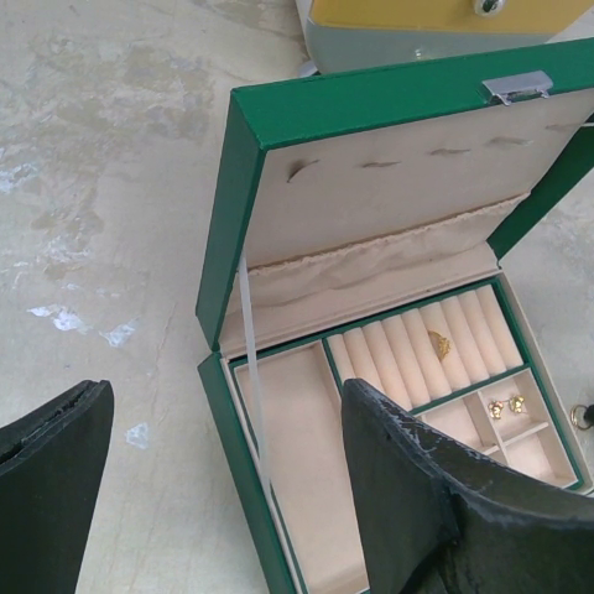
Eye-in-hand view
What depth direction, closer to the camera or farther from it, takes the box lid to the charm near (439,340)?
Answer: farther
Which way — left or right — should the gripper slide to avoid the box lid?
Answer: left
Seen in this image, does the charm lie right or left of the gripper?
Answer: right
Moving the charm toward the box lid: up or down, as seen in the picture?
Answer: up
